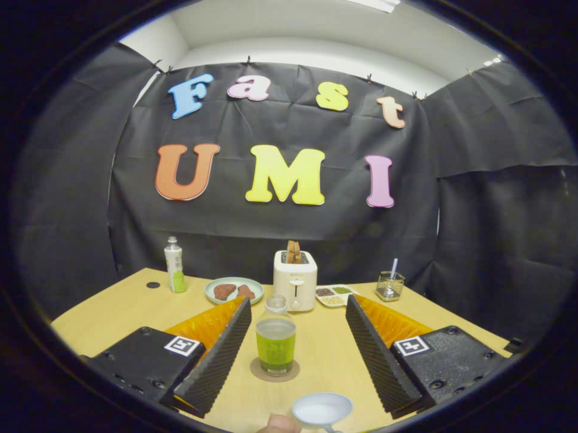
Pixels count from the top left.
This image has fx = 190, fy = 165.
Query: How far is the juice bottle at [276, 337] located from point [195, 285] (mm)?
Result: 556
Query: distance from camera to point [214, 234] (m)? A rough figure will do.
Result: 0.78
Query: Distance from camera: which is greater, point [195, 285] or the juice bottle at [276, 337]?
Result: point [195, 285]
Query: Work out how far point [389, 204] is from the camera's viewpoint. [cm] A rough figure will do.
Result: 87
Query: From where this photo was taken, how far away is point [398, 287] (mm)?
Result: 568
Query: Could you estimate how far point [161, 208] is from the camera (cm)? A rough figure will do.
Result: 74
